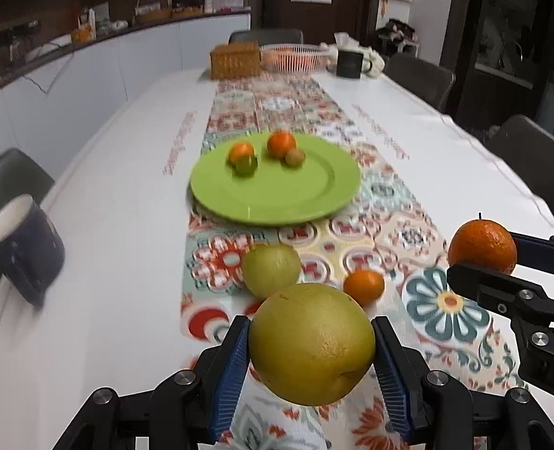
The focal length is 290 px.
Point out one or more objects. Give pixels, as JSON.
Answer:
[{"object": "mug", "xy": [24, 253]}]

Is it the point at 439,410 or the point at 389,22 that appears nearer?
the point at 439,410

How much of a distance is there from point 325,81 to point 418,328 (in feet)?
2.592

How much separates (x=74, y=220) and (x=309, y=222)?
327 millimetres

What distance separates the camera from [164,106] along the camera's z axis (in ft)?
2.193

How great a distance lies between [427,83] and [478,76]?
4.610 ft

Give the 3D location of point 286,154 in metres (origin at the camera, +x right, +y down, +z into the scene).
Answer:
(0.011, -0.099, 0.400)

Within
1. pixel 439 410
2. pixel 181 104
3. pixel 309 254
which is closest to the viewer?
pixel 439 410

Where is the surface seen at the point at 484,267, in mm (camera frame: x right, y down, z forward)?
(107, 20, 123)

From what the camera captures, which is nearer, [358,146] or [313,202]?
[313,202]

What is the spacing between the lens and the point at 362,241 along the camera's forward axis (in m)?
0.299

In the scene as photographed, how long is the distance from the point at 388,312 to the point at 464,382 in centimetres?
9.4

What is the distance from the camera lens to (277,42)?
1.199 meters

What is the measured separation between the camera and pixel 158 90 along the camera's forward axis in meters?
0.817

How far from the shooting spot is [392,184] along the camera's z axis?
38.1 cm

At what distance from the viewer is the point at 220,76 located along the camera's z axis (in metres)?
0.836

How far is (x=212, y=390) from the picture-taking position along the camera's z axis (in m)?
0.071

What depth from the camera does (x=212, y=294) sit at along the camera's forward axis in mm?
254
